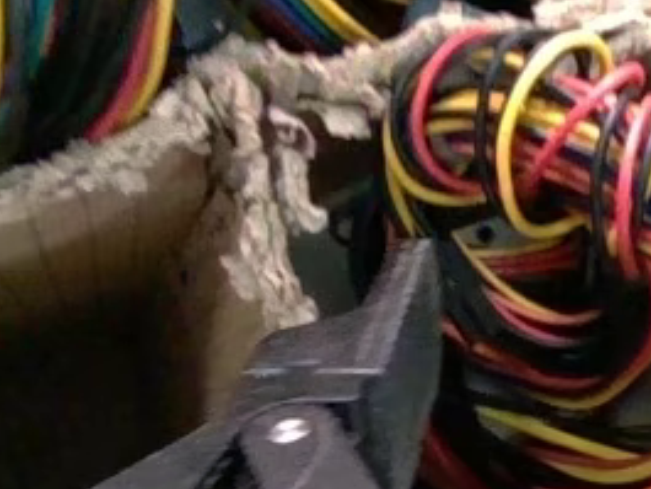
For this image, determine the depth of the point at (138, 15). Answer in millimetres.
~139 millimetres

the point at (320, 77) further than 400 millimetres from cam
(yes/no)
no

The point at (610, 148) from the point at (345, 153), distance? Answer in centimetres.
~4 centimetres

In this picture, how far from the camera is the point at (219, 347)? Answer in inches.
~7 inches

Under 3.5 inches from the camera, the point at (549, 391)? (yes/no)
no

